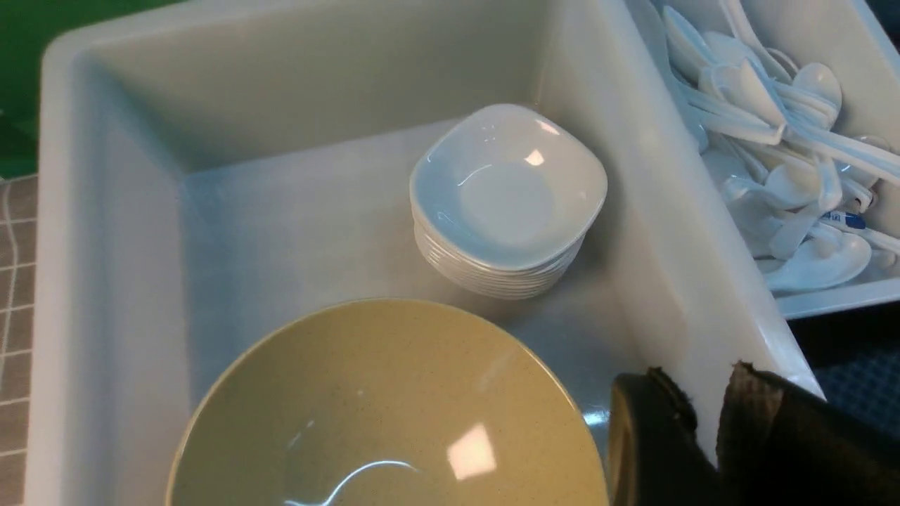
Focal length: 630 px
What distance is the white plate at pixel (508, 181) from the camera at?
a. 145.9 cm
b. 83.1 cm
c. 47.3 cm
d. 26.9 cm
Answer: c. 47.3 cm
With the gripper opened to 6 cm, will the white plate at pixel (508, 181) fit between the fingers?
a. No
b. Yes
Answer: a. No
